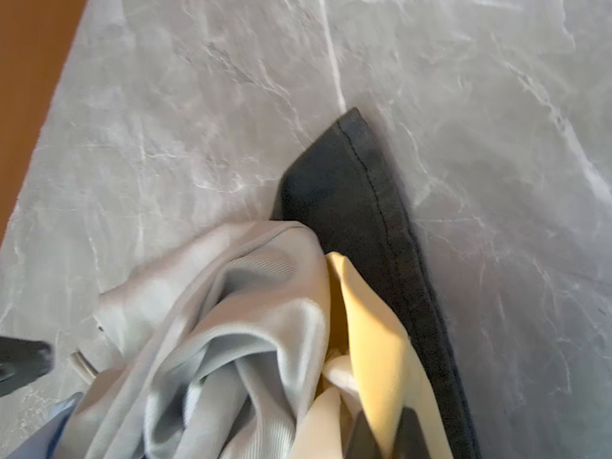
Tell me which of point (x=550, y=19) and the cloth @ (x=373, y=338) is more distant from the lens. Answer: point (x=550, y=19)
